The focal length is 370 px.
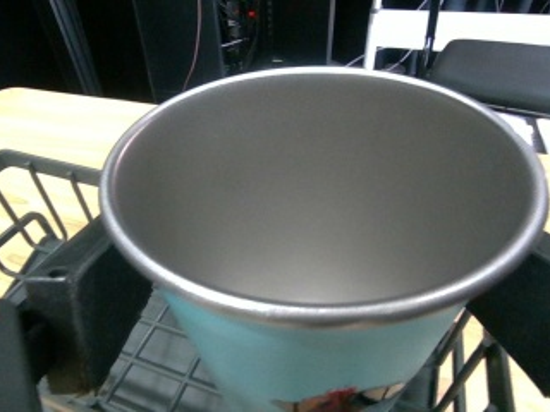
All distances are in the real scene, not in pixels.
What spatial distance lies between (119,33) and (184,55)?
23.7 centimetres

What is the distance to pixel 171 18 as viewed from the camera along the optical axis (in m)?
1.287

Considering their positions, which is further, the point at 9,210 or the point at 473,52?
the point at 473,52

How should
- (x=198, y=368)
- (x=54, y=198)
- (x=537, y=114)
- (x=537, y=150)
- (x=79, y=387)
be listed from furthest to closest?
(x=537, y=150) → (x=537, y=114) → (x=54, y=198) → (x=198, y=368) → (x=79, y=387)

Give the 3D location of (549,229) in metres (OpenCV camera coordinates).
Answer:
(0.201, 0.017, 0.279)

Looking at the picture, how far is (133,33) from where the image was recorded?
4.239ft

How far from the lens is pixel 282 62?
1.982m

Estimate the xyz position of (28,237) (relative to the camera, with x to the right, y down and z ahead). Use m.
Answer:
(-0.141, 0.018, 0.208)

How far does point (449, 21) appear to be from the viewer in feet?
4.959

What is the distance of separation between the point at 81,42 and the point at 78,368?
1499 millimetres

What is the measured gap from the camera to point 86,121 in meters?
0.429

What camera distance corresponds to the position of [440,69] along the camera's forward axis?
92.9 centimetres

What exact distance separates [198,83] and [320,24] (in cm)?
65.1

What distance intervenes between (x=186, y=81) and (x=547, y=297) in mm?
1487

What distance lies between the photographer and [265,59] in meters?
2.003

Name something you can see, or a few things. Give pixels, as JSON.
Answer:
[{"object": "cup", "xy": [325, 258]}]

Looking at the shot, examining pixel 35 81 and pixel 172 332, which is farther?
pixel 35 81

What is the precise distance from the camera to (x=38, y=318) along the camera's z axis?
62 mm
